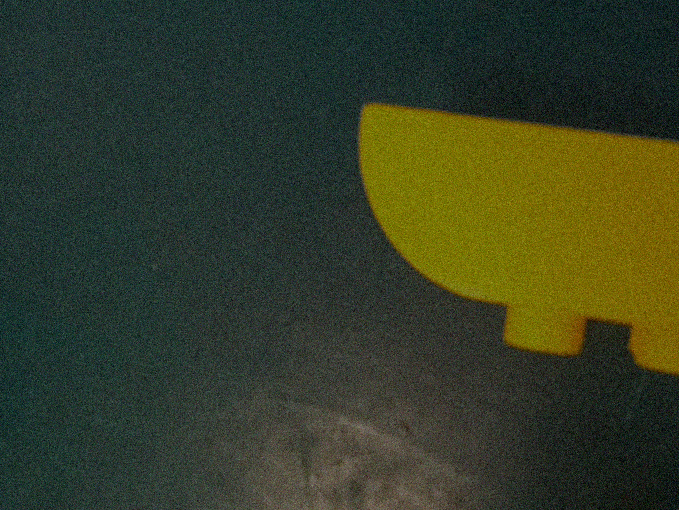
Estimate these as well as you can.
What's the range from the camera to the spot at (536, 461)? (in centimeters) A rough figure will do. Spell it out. ten centimetres
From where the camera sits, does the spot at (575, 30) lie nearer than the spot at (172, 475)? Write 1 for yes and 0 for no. 1
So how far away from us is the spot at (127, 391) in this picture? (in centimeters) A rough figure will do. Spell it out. thirteen centimetres
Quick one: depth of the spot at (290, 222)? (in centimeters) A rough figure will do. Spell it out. twelve centimetres
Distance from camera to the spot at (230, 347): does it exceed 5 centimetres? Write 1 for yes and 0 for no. 1
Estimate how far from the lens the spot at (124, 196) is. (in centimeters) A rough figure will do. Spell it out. thirteen centimetres
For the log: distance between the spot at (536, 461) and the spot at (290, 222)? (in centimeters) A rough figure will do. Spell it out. five centimetres
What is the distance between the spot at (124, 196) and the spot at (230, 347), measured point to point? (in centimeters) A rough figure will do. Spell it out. three centimetres
